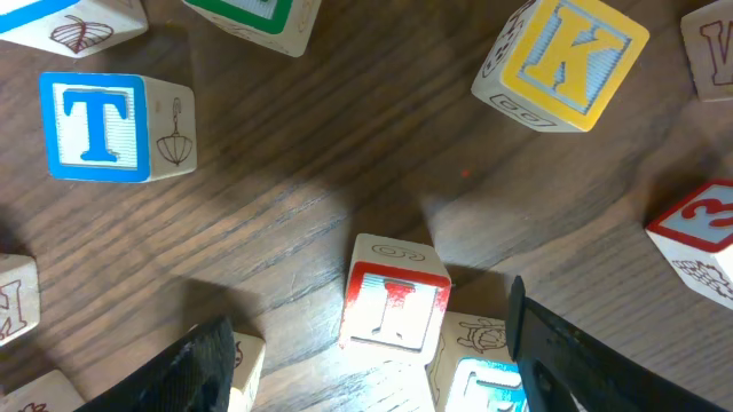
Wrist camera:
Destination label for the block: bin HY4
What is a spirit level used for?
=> It is used to check whether a surface is perfectly horizontal or vertical.
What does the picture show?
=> Wooden letter blocks with coloured faces are scattered on a brown wood-grain surface, with two black gripper fingers at the bottom edge.
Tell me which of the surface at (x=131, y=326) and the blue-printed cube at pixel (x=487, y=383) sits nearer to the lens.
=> blue-printed cube at pixel (x=487, y=383)
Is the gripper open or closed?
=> The gripper is open, with a gap between its two black fingers.
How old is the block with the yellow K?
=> I can't tell the block's age from a photo.
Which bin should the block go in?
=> Bin HY4
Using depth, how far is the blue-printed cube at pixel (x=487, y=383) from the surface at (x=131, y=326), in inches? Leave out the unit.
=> 5.4
